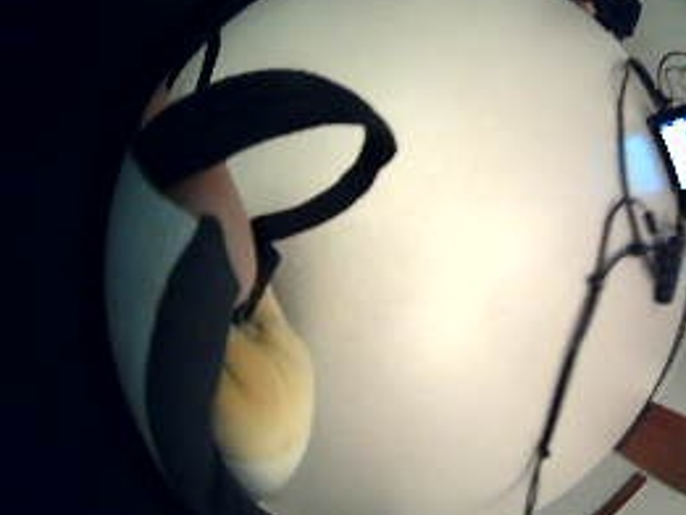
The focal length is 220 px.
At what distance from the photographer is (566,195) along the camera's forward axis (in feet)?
0.294

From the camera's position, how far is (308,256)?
0.415 feet

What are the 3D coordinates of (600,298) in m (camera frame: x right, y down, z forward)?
(0.207, 0.038, 0.082)

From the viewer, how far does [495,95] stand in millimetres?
100

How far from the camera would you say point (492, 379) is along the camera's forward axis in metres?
0.106

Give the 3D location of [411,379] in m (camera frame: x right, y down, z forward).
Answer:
(0.036, 0.077, 0.117)

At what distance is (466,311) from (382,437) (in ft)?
0.377

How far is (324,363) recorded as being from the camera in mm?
127

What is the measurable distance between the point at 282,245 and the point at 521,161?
163 millimetres

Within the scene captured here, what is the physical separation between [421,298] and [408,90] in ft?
0.445

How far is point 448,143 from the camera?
0.356ft

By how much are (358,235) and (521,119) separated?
0.473 feet

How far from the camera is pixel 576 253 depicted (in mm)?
89

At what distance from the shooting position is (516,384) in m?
0.102

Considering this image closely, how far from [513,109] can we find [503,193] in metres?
0.075

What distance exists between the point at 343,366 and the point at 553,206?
18.0 centimetres

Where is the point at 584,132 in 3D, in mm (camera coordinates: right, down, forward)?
(193, -124, 79)

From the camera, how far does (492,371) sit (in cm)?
10.6
